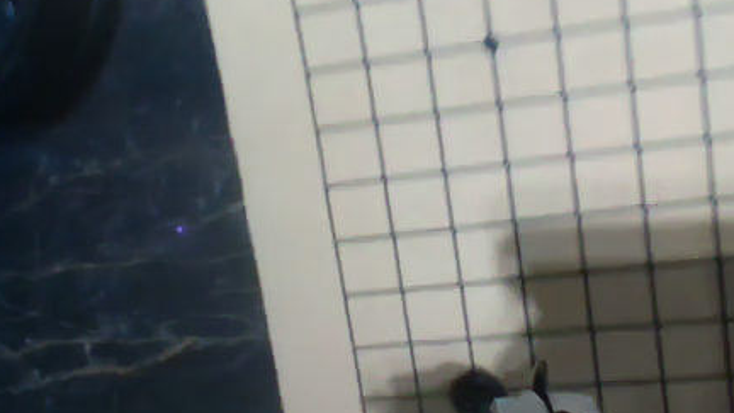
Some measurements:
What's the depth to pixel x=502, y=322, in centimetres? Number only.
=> 27.5
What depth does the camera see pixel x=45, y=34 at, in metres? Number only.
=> 0.279
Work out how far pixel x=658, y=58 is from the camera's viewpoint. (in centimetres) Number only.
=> 25.3
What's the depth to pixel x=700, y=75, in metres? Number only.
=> 0.250
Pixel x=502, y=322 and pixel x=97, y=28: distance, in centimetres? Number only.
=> 18.5
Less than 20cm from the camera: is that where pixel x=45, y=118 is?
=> Nope
